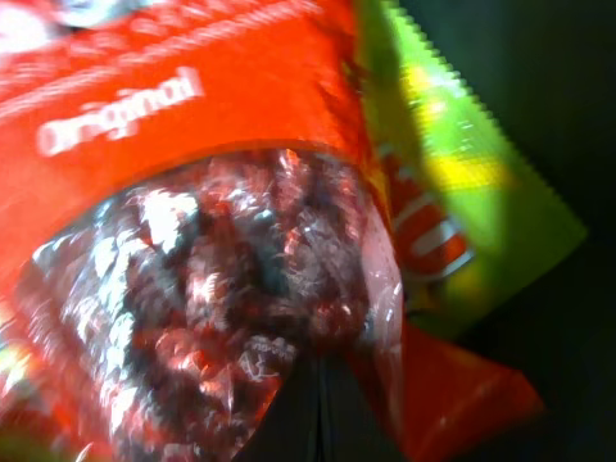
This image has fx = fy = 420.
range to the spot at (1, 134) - 10.1 cm
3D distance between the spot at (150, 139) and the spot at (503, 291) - 10.7 cm
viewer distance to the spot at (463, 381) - 9.4 cm
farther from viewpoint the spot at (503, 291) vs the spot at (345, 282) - The spot at (503, 291)
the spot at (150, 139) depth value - 9.9 cm
